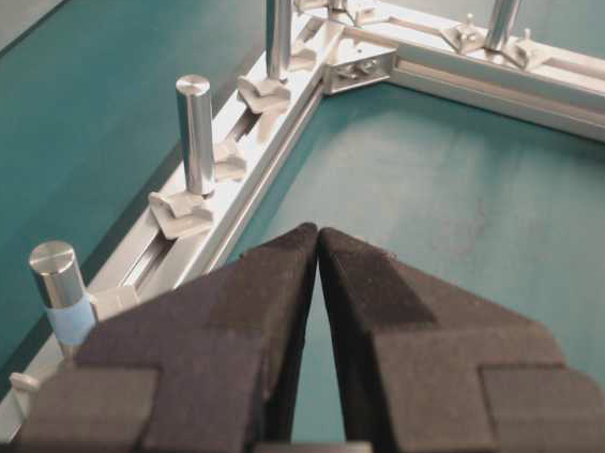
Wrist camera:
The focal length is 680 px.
what is distance of pixel column 206, row 408 to the camera
I need it in centimeters. Use a full sentence. Answer: In this image, the depth of pixel column 206, row 408 is roughly 6.8 cm.
Between pixel column 206, row 408 and the upright silver pegs located at column 195, row 132, how far is it in centimeters? Use a full sentence. Answer: The distance from the upright silver pegs located at column 195, row 132 to pixel column 206, row 408 is 19.0 cm.
The upright silver pegs located at column 195, row 132 — depth in centimeters? Use a full sentence. Answer: The estimated depth of the upright silver pegs located at column 195, row 132 from the camera is 24.8 cm.
I'd like to know the distance between pixel column 233, row 377 and pixel column 108, row 184. I need it in centimeters. Use a full sentence. Answer: Pixel column 233, row 377 and pixel column 108, row 184 are 26.1 cm apart.
What is the distance between pixel column 82, row 123 and pixel column 116, row 12, measured point to point in centimeters? Use a full sentence. Answer: The distance of pixel column 82, row 123 from pixel column 116, row 12 is about 10.4 cm.
Compare pixel column 514, row 357 with pixel column 108, row 184: which one is closer to the camera? Use a full sentence. Answer: Measured from the camera, the closer of pixel column 514, row 357 and pixel column 108, row 184 is pixel column 514, row 357.
i need the depth for pixel column 116, row 12
I need it in centimeters. Use a full sentence. Answer: In camera coordinates, pixel column 116, row 12 has a depth of 41.2 cm.
